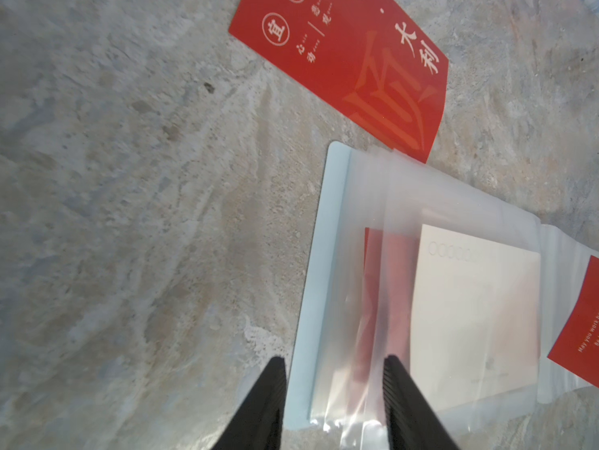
- For a straight-on approach to the red card @ (318,17), what lateral and vertical repositioning does the gripper need first? Round it.
- Shift 0in left and 4in up.
- In gripper-forward terms, how far away is the red card @ (318,17) from the tips? Round it.
- 5in forward.
- sideways offset the white-backed card @ (476,285) vs gripper
Round it.
- 4in right to line up with the white-backed card @ (476,285).
- How far ahead of the fingertips, along the approach axis, is the white-backed card @ (476,285)? Round it.
- 3in or so.
